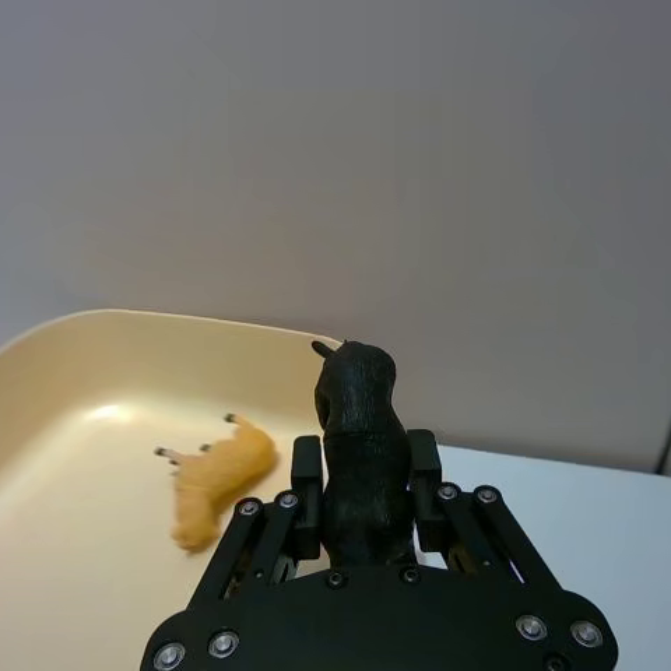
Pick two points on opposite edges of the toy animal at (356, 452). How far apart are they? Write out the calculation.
Real size ≈ 2.4 cm
Edge pixels: (325, 454), (408, 449)
Size in pixels = √((408 − 325)² + (454 − 449)²) = 83 px
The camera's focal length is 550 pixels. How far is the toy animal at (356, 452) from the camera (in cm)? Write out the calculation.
Depth = focal length × real size / size in pixels = 550 × 2.4 / 83 = 15.9 cm
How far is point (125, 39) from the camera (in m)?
0.28
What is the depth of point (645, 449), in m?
0.34
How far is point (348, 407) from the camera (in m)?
0.17
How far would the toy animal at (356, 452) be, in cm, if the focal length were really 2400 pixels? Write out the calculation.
Depth = focal length × real size / size in pixels = 2400 × 2.4 / 83 = 69.4 cm
